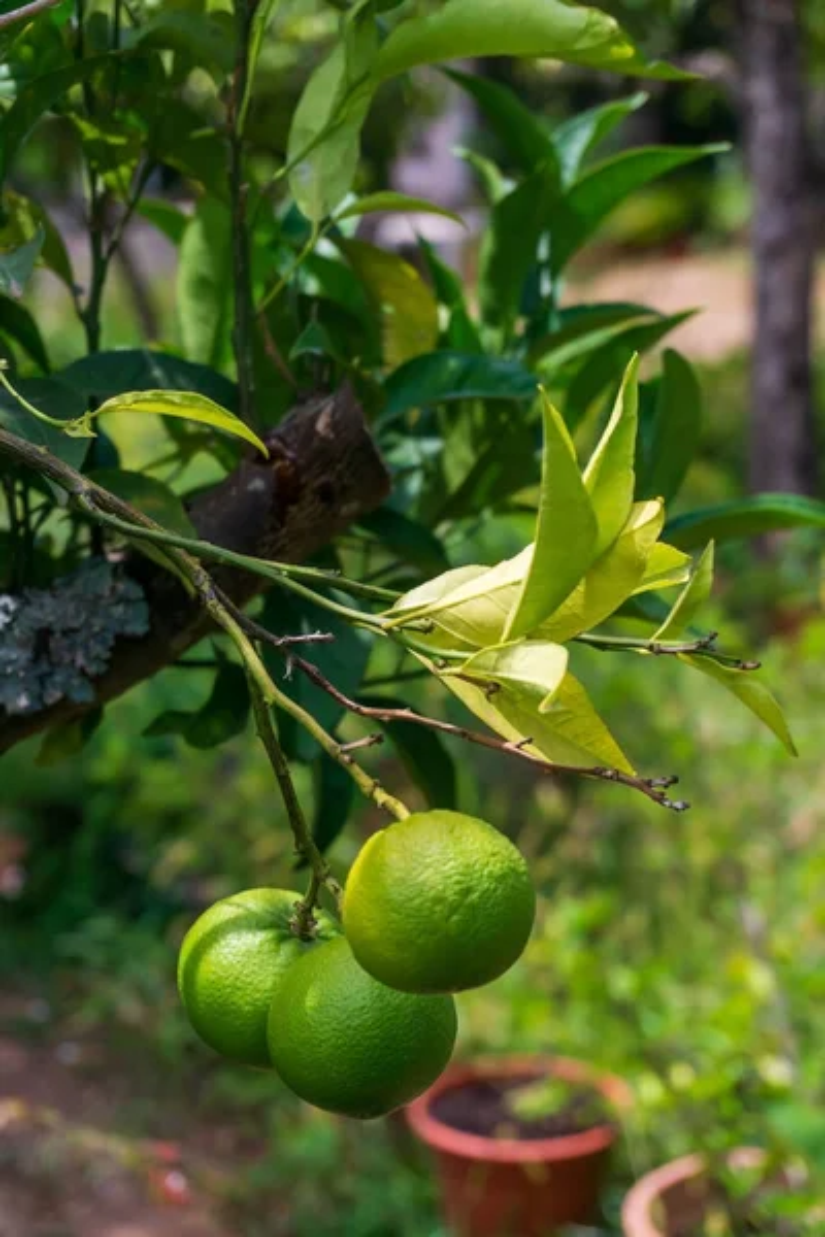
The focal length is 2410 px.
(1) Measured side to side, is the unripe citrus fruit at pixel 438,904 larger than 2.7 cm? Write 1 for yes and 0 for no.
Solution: 1
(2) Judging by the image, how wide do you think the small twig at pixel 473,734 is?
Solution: Close to 0.3 cm.
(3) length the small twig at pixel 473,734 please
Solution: It measures roughly 17.0 cm.
